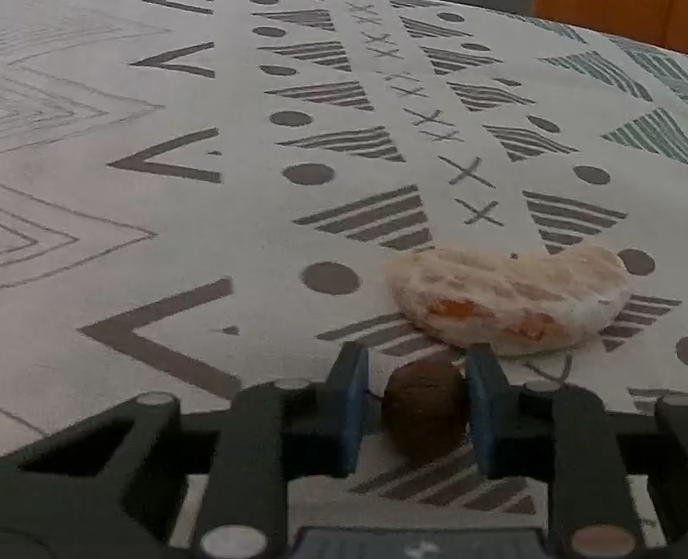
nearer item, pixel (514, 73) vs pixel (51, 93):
Pixel (51, 93)
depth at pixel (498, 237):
22.6 centimetres
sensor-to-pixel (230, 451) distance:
8.3 centimetres
